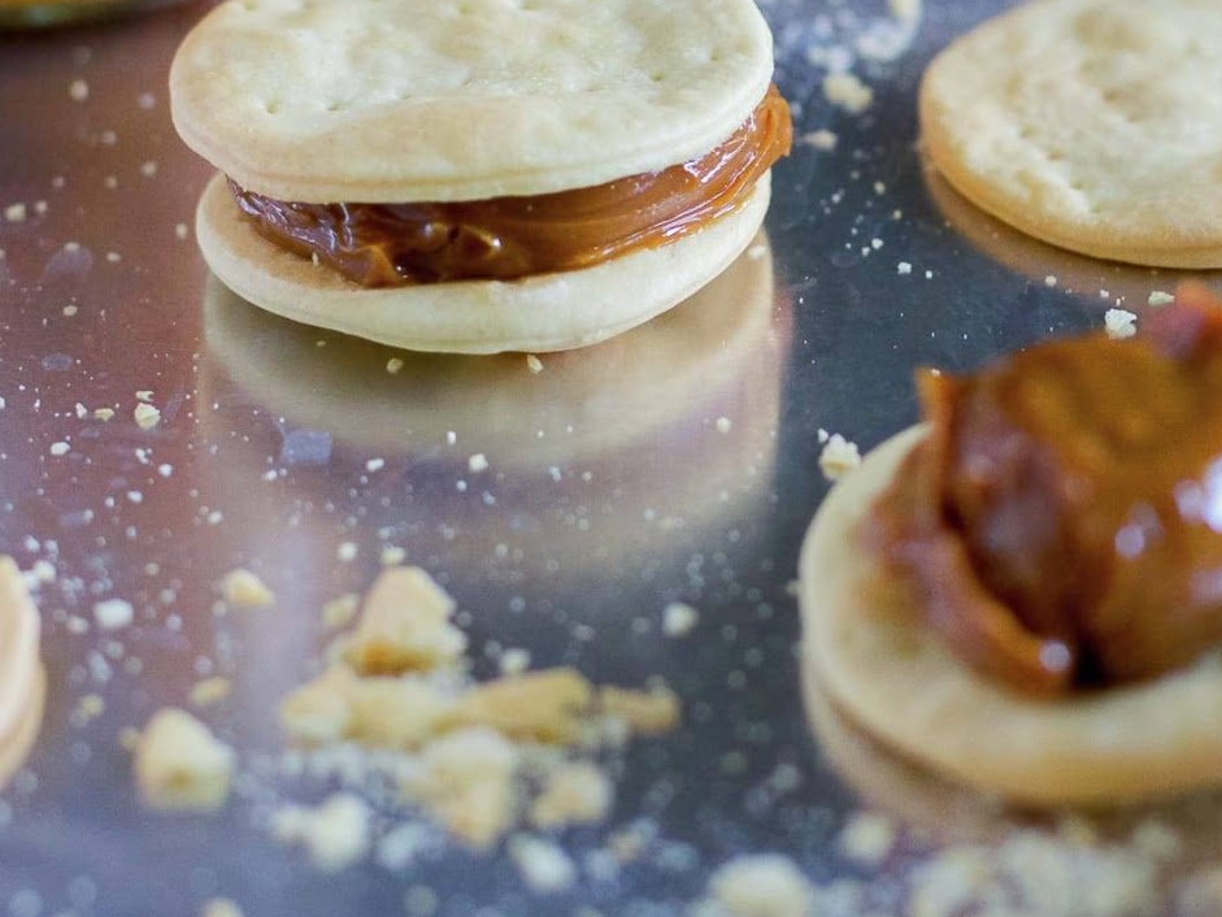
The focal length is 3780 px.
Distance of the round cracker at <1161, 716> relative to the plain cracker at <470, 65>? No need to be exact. 10 cm
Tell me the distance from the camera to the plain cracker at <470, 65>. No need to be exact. 39 cm
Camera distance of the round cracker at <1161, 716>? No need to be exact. 33 cm
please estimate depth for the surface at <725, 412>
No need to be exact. 38 cm
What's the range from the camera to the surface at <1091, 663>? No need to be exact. 34 cm
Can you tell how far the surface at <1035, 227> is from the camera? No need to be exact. 40 cm
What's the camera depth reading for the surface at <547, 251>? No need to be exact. 38 cm
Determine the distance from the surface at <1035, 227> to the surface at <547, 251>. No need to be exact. 6 cm
